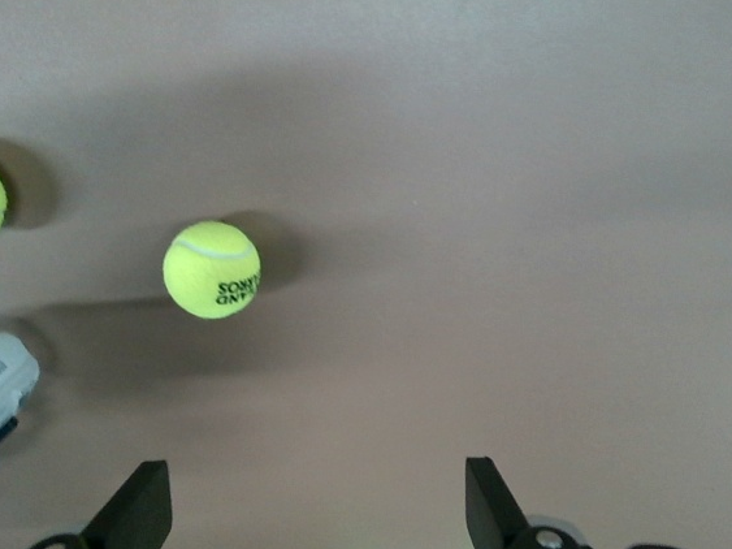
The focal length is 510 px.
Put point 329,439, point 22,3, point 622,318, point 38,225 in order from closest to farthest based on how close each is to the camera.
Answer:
point 22,3, point 38,225, point 622,318, point 329,439

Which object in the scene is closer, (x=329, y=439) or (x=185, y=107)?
(x=185, y=107)

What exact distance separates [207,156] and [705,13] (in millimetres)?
343

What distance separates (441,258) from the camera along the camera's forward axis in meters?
0.398

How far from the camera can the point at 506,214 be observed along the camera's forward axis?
0.384 metres

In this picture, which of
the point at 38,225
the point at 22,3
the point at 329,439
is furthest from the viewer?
the point at 329,439

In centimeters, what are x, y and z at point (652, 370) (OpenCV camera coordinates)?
(25.5, 8.6, 45.2)

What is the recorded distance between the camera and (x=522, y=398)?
46.1cm

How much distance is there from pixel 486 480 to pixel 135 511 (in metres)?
0.090

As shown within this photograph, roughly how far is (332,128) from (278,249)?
0.332ft

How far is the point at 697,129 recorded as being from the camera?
36.2cm

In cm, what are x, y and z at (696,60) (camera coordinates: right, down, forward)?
(22.0, -14.3, 34.2)

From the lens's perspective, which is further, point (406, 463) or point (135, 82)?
point (406, 463)

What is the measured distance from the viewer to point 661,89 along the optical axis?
34.9 centimetres

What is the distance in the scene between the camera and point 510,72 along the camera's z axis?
1.120 ft

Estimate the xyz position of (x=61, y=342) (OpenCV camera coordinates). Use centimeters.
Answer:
(-26.2, 5.9, 42.1)

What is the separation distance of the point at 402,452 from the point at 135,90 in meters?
0.383

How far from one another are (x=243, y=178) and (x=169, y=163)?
0.054m

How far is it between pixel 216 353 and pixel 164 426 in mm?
101

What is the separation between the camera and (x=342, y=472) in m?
0.494

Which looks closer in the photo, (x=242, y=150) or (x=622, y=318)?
(x=242, y=150)

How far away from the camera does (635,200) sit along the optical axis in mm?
383

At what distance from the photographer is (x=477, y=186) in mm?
375
